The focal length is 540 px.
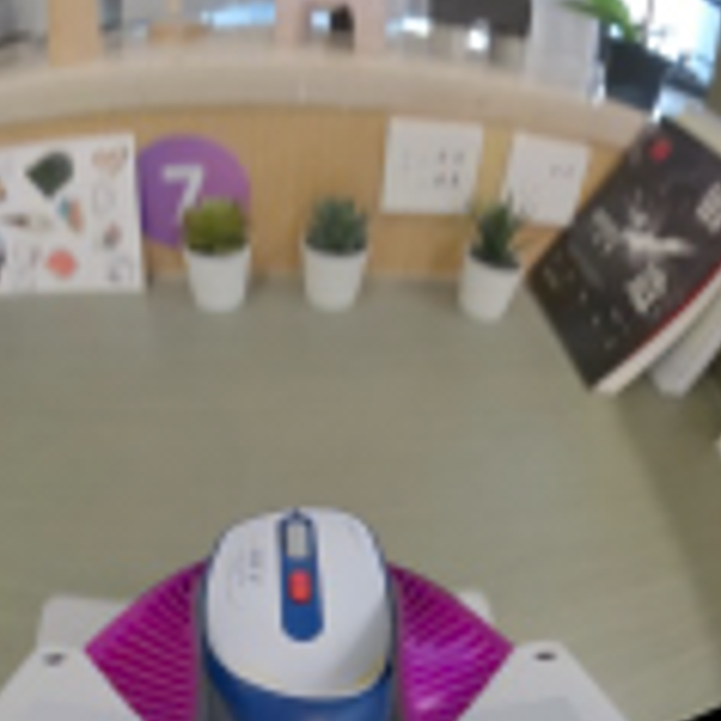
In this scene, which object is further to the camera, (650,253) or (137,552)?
(650,253)

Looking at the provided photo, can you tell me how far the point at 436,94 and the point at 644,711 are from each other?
0.489 metres

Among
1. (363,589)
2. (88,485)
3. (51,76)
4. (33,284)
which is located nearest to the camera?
(363,589)

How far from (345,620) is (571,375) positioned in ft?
1.299

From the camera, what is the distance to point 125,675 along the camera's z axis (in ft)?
0.274

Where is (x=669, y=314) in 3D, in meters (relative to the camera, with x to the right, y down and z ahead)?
(0.260, -0.037, 0.391)

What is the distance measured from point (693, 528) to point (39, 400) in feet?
1.711

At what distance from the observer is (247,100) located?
1.314 ft

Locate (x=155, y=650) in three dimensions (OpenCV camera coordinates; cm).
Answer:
(-4.1, 6.2, 9.4)

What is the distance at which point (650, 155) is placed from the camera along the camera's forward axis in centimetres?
43.8

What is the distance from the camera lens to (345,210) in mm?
441

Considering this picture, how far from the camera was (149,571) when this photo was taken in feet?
0.907

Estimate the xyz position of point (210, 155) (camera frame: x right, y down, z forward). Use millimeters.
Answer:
(-126, -178, 427)

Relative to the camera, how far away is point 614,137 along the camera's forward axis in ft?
1.511

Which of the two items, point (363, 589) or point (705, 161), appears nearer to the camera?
point (363, 589)

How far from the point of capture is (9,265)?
0.438 metres

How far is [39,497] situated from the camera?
298mm

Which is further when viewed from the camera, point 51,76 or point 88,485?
point 51,76

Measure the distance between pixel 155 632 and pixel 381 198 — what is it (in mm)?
432

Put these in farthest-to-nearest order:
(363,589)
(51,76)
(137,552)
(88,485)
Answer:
(51,76), (88,485), (137,552), (363,589)

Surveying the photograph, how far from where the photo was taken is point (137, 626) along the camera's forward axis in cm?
10.2

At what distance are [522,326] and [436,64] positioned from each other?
26.2 cm

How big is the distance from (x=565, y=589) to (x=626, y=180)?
381 mm
